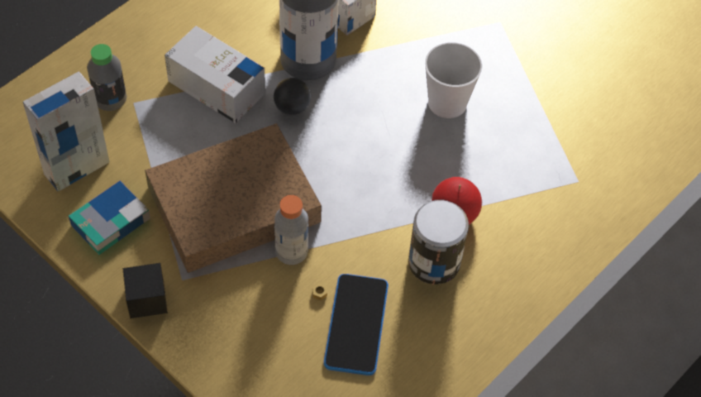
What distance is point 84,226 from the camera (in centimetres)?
176.6

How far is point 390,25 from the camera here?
2025 mm

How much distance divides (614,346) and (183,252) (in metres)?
0.592

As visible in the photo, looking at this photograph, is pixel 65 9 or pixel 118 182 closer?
pixel 118 182

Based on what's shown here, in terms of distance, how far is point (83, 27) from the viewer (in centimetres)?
304.2

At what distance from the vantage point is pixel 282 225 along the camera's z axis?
1701 mm

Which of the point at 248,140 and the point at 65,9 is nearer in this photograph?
the point at 248,140

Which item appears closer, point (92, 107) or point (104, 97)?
point (92, 107)

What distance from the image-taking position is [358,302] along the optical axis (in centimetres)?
173.5

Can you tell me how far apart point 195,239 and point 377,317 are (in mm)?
273

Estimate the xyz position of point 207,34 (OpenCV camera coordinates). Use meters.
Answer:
(-0.218, -0.250, 1.918)

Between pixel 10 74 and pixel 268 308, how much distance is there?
4.824 ft

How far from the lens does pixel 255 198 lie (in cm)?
177.9

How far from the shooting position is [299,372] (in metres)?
1.682

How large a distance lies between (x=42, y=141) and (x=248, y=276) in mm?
338

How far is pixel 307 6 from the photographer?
1.815 m

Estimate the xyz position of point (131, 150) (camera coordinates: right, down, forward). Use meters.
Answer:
(-0.325, -0.072, 1.873)

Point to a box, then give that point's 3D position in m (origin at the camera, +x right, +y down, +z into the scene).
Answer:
[229,195], at (-0.171, -0.004, 1.780)
